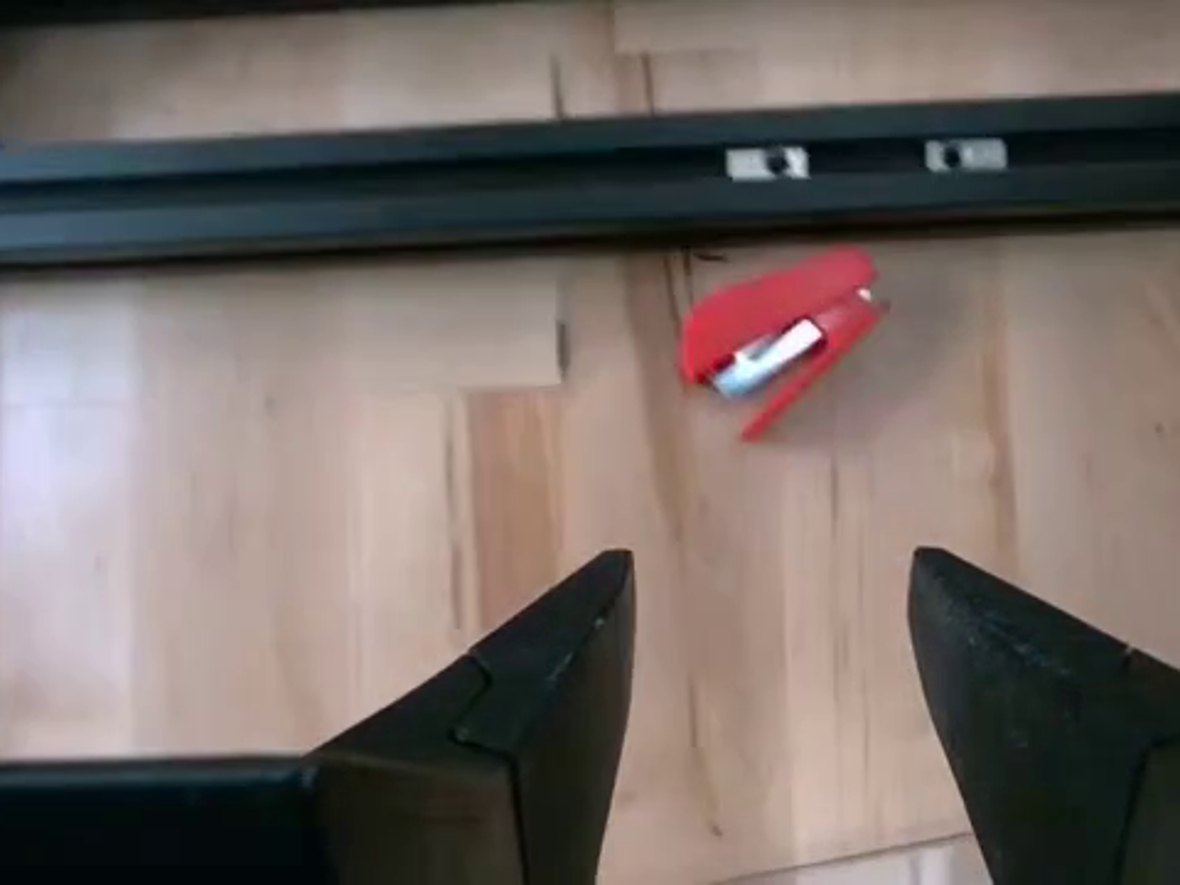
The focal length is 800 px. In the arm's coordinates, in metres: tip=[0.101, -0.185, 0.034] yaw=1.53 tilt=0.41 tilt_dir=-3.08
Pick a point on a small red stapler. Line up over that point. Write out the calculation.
Small red stapler: at (782, 333)
Where the gripper would land: (773, 548)
Offset right in the picture: about 0.001 m
Offset up in the picture: about 0.040 m
Picture right, in the arm's axes = (cos(yaw), sin(yaw)) = (cos(1.53), sin(1.53)) = (0.041, 0.999)
Picture up, in the arm's axes = (-sin(yaw), cos(yaw)) = (-0.999, 0.041)
Move = offset right * picture right + offset up * picture up = 0.001 * (0.041, 0.999) + 0.040 * (-0.999, 0.041) = (-0.040, 0.003) m
New position = tip + move = (0.101, -0.185) + (-0.040, 0.003) = (0.061, -0.182) m
Distance to move = sqrt((-0.040)^2 + 0.003^2) = 0.040 m
Already lined up (within 0.02 m)? 0.040 >= 0.02, so no
